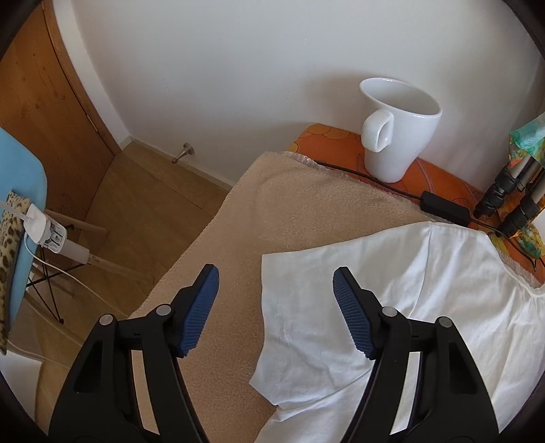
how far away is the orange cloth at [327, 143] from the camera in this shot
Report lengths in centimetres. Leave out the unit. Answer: 25.3
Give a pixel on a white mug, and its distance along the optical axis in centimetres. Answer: [395, 126], 13.7 cm
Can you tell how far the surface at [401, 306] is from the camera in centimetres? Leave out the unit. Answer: 12.6
